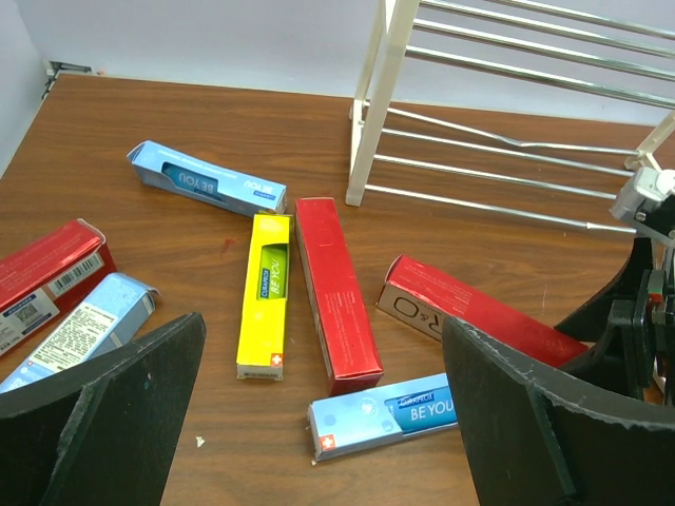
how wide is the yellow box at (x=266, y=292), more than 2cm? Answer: Yep
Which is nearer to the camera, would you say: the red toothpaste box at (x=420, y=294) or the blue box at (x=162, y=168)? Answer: red toothpaste box
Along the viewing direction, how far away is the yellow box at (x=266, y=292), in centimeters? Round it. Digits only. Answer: 36
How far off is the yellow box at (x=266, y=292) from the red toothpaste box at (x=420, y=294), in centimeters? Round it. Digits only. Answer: 14
